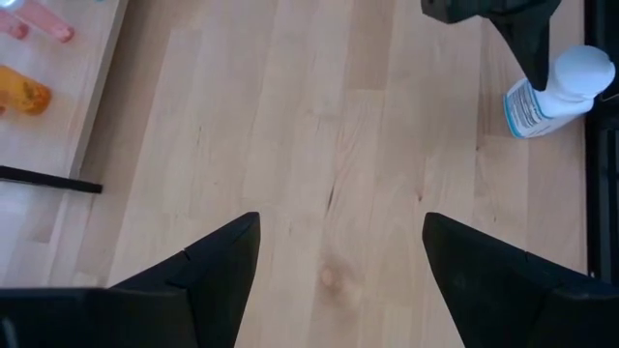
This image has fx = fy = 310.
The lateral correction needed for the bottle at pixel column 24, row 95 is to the left.
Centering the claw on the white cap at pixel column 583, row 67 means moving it 18.6 cm right and 5.4 cm up.
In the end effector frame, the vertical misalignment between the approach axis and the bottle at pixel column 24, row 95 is 2.4 cm up.
